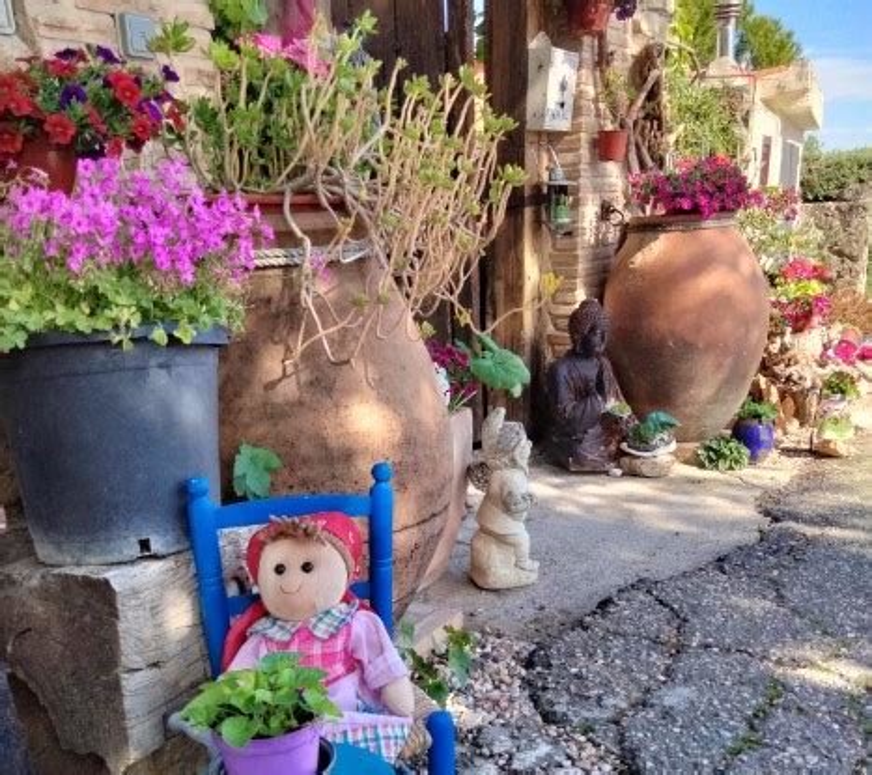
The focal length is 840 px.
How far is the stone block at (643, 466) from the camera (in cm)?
402.3
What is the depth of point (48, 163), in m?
1.69
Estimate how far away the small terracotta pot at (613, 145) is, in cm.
443.0
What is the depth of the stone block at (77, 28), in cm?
210.0
